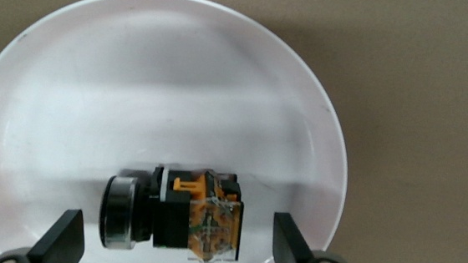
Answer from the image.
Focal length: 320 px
Prompt: The pale pink plate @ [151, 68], relative to the gripper: left side or right side?
Response: left

Prompt: What two moves in the plane at right angles to the fingers would put the TCP in line with the orange switch?
Response: 0.1 cm to the left, 0.8 cm up

Prompt: In the gripper's own coordinates, how far up or down is the pale pink plate from its approach axis?
Response: 7.7 cm up

